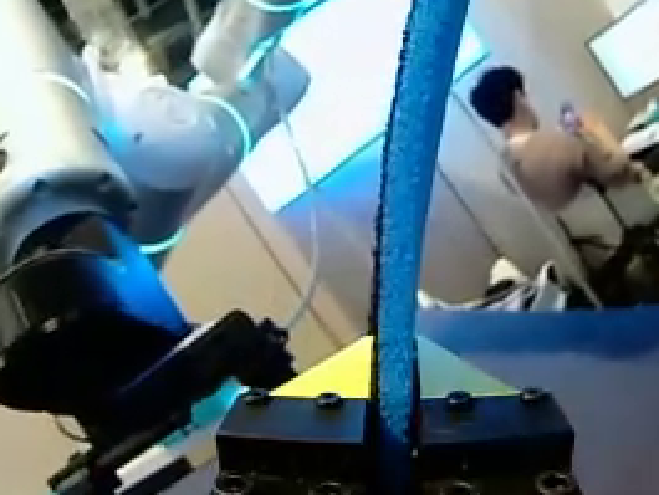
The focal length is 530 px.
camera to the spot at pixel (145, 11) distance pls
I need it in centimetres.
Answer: 563.2 cm
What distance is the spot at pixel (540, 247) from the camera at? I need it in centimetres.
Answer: 204.9 cm
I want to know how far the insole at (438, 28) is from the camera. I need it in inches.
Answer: 2.7 in
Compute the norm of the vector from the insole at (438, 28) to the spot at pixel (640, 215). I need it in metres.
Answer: 2.045 m
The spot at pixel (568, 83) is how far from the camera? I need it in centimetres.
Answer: 227.1 cm
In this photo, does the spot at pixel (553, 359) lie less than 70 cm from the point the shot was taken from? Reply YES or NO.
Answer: YES
